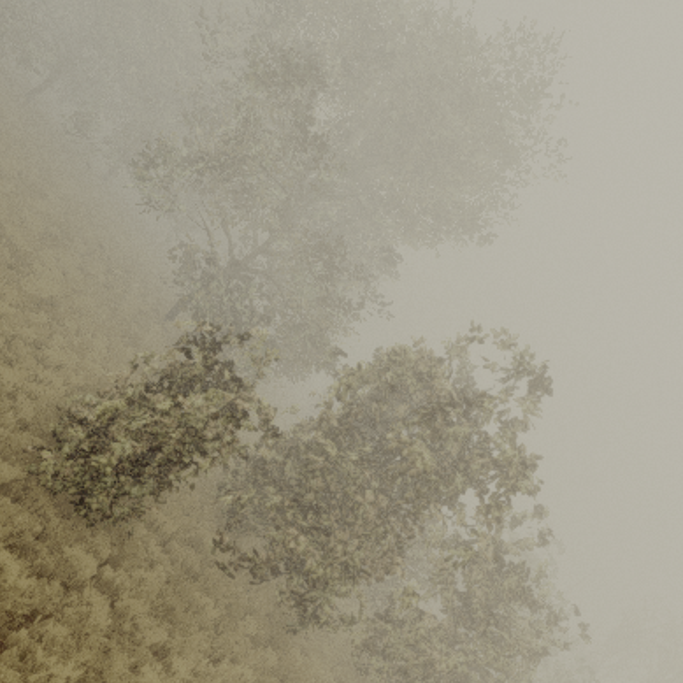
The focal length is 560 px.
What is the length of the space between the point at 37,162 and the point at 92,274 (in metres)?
9.49

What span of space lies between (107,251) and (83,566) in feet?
62.4

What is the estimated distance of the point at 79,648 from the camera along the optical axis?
6339mm

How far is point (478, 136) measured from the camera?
67.8 feet

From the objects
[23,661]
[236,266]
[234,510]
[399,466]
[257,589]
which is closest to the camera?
[23,661]

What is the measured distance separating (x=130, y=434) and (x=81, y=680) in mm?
3141

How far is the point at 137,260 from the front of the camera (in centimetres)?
2762

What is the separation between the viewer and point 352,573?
10.2 meters

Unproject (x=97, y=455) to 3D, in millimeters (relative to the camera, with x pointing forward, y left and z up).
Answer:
(7957, 3547, -1687)

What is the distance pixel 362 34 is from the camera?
2109cm

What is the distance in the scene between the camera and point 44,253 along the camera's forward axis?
54.3ft

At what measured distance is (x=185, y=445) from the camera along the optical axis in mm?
7891

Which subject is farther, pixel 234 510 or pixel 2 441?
pixel 234 510

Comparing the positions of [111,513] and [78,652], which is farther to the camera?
[111,513]

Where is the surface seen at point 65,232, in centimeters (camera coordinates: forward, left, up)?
(2055, 978, 369)

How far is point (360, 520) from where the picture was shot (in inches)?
390

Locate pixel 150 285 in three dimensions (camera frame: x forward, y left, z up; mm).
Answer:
(26291, 8801, 2392)

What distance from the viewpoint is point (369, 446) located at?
11398mm

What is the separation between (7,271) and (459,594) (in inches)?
510

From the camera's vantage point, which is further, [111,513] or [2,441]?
[2,441]

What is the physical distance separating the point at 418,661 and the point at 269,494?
4877mm

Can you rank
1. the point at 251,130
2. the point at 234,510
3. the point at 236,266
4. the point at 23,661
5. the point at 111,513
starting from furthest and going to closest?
the point at 236,266 > the point at 251,130 > the point at 234,510 > the point at 111,513 > the point at 23,661

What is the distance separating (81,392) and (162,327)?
458 inches
